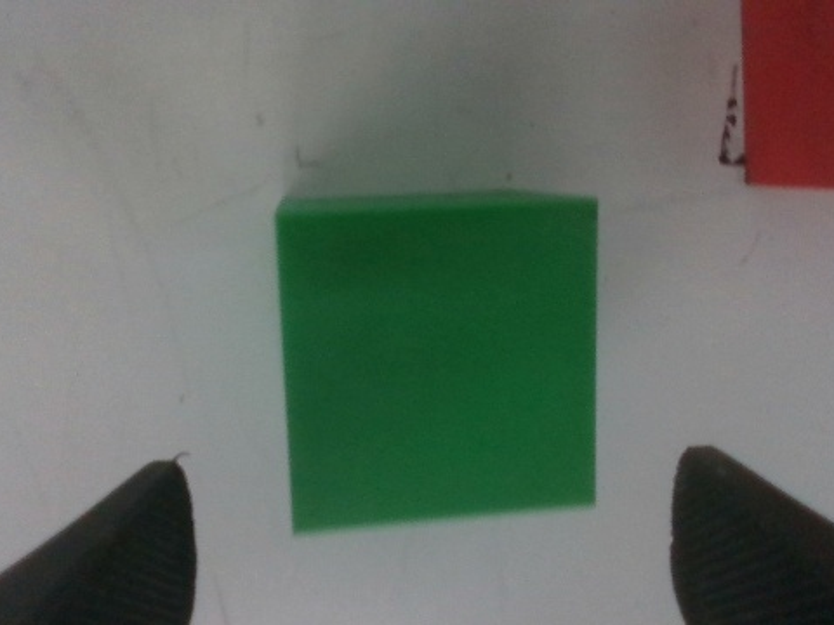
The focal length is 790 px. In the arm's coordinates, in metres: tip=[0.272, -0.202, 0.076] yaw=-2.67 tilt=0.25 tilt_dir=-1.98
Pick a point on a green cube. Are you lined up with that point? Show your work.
Green cube: pixel (440, 356)
Going straight down, the gripper lands at: (409, 474)
Offset right in the image: about 0.005 m
Offset up in the image: about 0.021 m
Image right, in the arm's axes = (cos(yaw), sin(yaw)) = (cos(-2.67), sin(-2.67)) = (-0.891, -0.454)
Image up, in the arm's axes = (-sin(yaw), cos(yaw)) = (0.454, -0.891)
Move = offset right * image right + offset up * image up = 0.005 * (-0.891, -0.454) + 0.021 * (0.454, -0.891) = (0.005, -0.021) m
Goal = tip + move = (0.272, -0.202) + (0.005, -0.021) = (0.277, -0.223) m
Length of the move = sqrt(0.005^2 + (-0.021)^2) = 0.022 m
Lined up (within 0.02 m)? 0.022 >= 0.02, so no
